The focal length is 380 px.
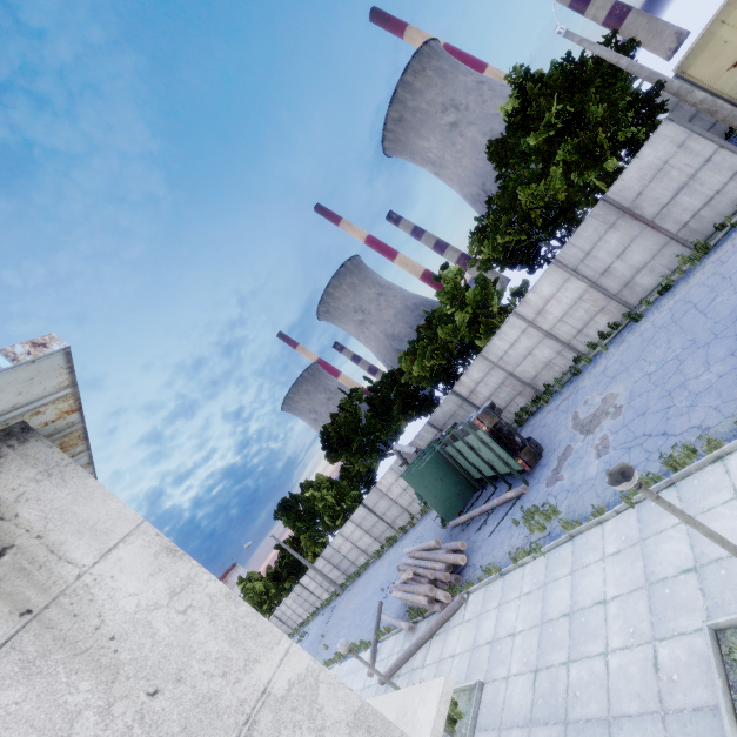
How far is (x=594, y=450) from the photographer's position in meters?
11.5

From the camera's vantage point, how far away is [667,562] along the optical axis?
692cm

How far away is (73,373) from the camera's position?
10.0 ft

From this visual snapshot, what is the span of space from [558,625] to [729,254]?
38.6ft

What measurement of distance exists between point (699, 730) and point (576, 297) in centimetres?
1424

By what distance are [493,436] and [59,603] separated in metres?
14.0

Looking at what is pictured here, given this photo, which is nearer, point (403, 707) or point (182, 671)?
point (182, 671)

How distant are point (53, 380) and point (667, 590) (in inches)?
366

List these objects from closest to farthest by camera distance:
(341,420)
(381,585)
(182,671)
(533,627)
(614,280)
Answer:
(182,671), (533,627), (614,280), (381,585), (341,420)

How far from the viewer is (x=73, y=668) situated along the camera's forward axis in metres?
2.15

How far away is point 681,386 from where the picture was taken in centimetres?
965

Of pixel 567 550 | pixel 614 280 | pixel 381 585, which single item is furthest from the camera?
pixel 381 585

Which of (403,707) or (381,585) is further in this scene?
(381,585)

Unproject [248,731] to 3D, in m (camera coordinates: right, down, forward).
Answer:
(-0.71, 2.16, 2.24)

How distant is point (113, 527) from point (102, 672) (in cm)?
86

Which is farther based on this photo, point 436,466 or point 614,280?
point 436,466

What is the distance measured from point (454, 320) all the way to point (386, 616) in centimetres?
1603

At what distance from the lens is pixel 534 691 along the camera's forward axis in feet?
25.8

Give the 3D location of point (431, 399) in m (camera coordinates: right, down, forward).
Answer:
(5.09, 2.43, 29.99)

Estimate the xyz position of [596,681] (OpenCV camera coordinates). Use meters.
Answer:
(4.08, 5.58, 6.74)

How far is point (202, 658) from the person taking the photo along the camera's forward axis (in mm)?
2382

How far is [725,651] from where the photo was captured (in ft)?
17.2

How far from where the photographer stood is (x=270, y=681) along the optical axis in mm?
2429
